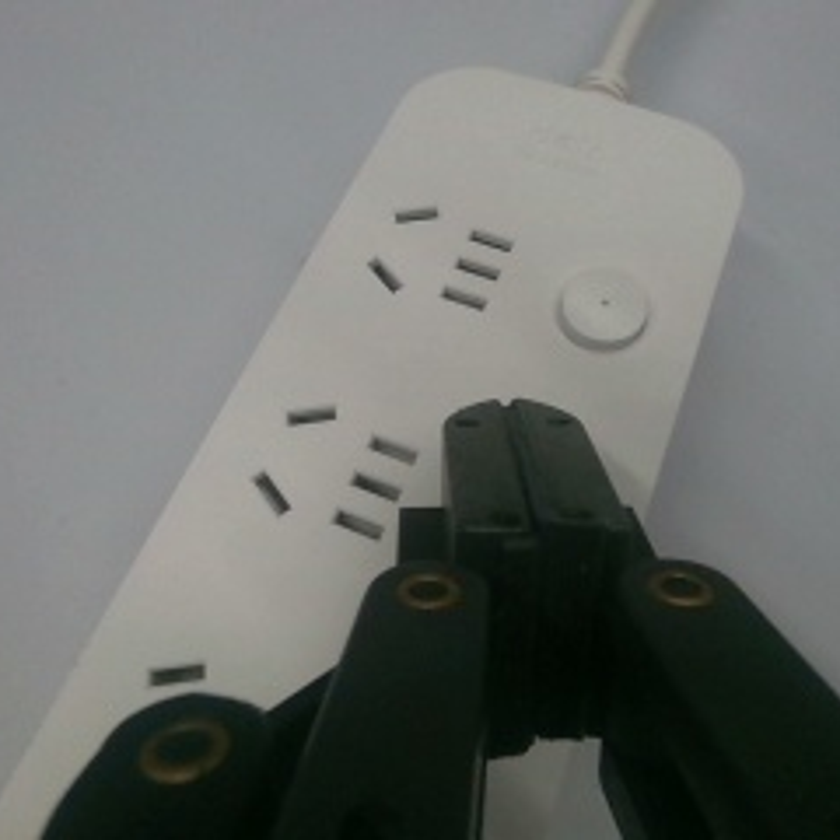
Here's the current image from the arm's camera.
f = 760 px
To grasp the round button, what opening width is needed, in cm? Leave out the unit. 1.5
